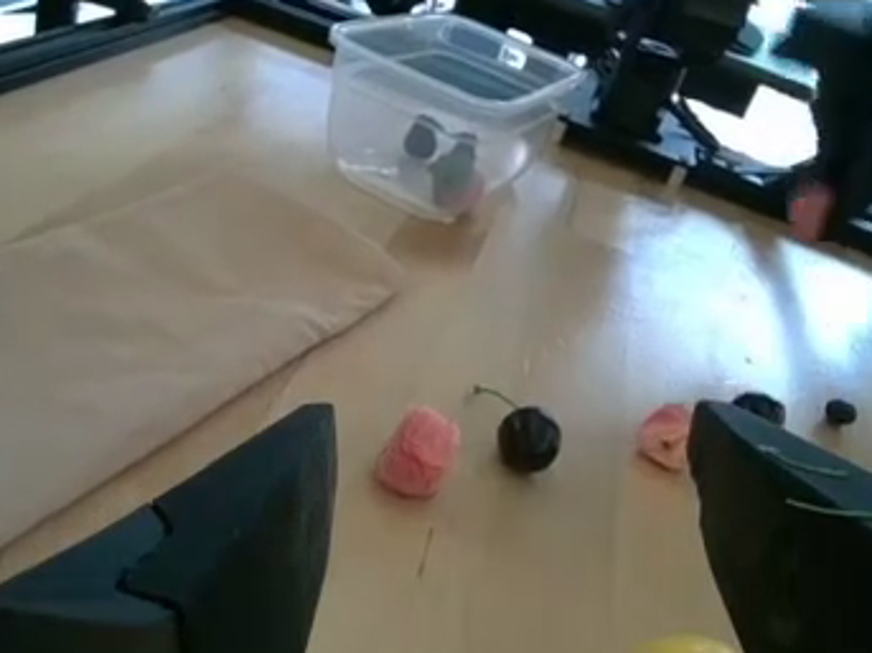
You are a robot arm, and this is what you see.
<question>How far off is the tupperware at (x=446, y=90) from whoever took this picture?
1. 44.8 cm
2. 10.6 cm
3. 21.8 cm
4. 5.2 cm</question>
<answer>1</answer>
<question>For the gripper to line up with the tupperware at (x=446, y=90), what vertical move in the tool frame is needed?</question>
<answer>up 1.0 cm</answer>
